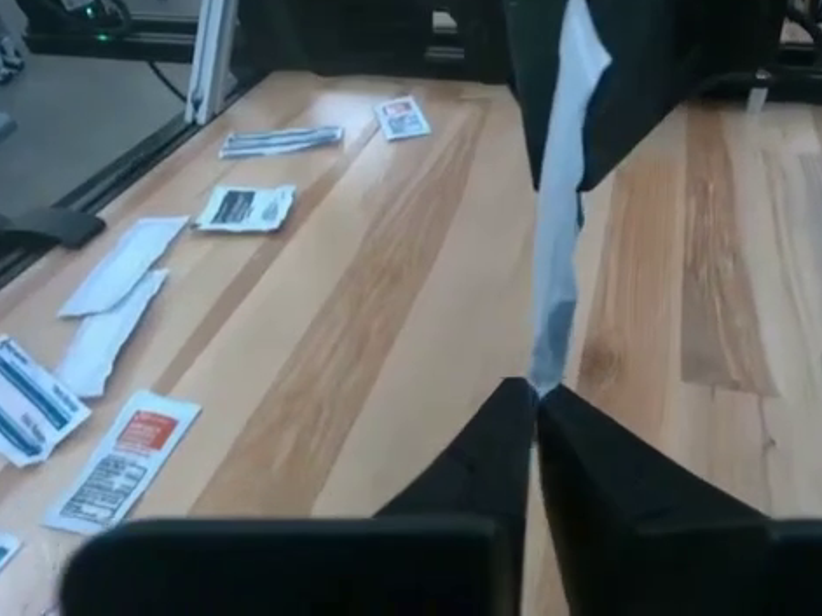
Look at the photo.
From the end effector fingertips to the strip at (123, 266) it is 300 millimeters.
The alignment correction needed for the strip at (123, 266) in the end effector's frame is 212 millimeters to the left and 38 millimeters down.
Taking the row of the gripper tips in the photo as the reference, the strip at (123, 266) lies above it.
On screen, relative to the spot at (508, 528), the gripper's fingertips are higher.
